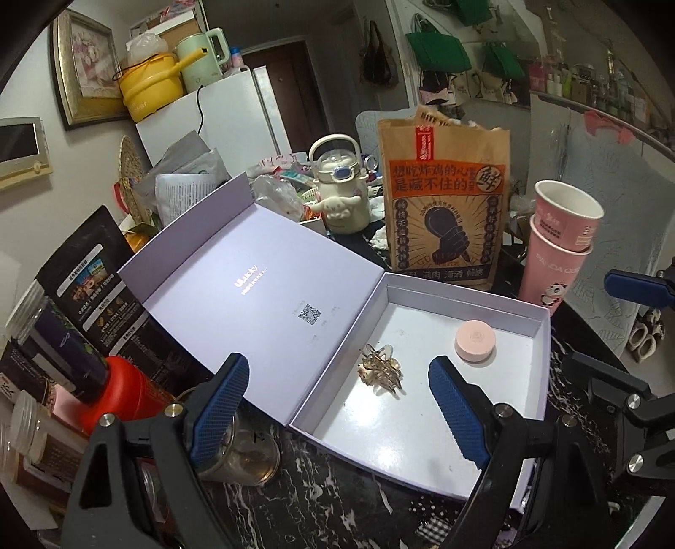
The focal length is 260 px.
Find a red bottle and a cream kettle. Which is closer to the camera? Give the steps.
Red bottle: at (130, 395), depth ≈ 16.8 cm
Cream kettle: at (341, 176), depth ≈ 42.7 cm
Comparison: 16.8 < 42.7
Closer to the camera: red bottle
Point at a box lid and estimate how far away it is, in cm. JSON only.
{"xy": [233, 277], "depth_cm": 29.1}
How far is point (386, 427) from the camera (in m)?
0.242
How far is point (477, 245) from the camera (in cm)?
29.4
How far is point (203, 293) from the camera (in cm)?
27.2
